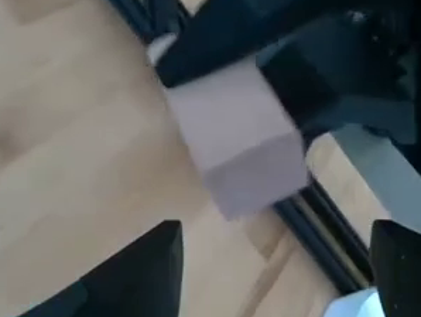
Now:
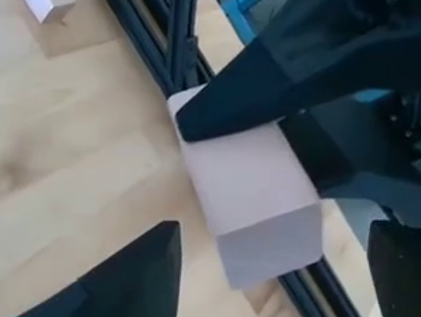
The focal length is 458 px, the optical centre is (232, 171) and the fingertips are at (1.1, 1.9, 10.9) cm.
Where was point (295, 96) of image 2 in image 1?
[264, 29]
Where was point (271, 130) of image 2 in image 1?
[248, 66]
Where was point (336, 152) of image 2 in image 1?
[319, 79]
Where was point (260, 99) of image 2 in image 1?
[232, 36]
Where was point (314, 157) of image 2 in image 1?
[294, 87]
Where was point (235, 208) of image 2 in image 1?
[217, 144]
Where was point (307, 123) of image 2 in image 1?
[289, 56]
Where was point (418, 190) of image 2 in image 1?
[402, 105]
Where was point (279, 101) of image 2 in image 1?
[249, 35]
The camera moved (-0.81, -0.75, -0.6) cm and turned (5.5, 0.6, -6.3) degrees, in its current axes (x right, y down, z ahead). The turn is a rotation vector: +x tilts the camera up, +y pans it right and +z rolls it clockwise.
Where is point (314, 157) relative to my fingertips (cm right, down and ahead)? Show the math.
In image 1: (294, 87)
Lens distortion: small
Without the rotation = (294, 87) rotated by (-5.5, -0.6, 6.3) degrees = (295, 139)
Parallax in x = 295 − 314 = -19 px
Pixels from centre = 295 − 232 = 63 px
Depth = (focal length × move right − pixels from centre × move ahead) ÷ parallax = (458 × (-0.81) − 63 × (-0.6)) ÷ (-19) = (-370.98 − (-37.8)) ÷ (-19) = -333.18 ÷ (-19) = 17.5 cm
Right of the camera = (x − centre x) × depth ÷ focal length = (314 − 232) × 17.5 ÷ 458 = 3.1 cm
Down from the camera = (y − centre y) × depth ÷ focal length = (157 − 171) × 17.5 ÷ 458 = -0.5 cm
Offset = (right, down, depth) − fingertips = (3.1, -0.5, 17.5) − (1.1, 1.9, 10.9) = (2.0, -2.4, 6.6) cm
Between the fingers? no
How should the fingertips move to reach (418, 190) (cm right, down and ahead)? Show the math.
In image 1: (402, 105)
Lens distortion: small
Without the rotation = (402, 105) rotated by (-5.5, -0.6, 6.3) degrees = (399, 168)
Parallax in y = 168 − 190 = -22 px
Pixels from centre = 168 − 171 = -3 px
Depth = (focal length × move down − pixels from centre × move ahead) ÷ parallax = (458 × (-0.75) − (-3) × (-0.6)) ÷ (-22) = (-343.5 − 1.8) ÷ (-22) = -345.3 ÷ (-22) = 15.7 cm
Right of the camera = (x − centre x) × depth ÷ focal length = (418 − 232) × 15.7 ÷ 458 = 6.4 cm
Down from the camera = (y − centre y) × depth ÷ focal length = (190 − 171) × 15.7 ÷ 458 = 0.7 cm
Offset = (right, down, depth) − fingertips = (6.4, 0.7, 15.7) − (1.1, 1.9, 10.9) = (5.3, -1.2, 4.8) cm
Between the fingers? no
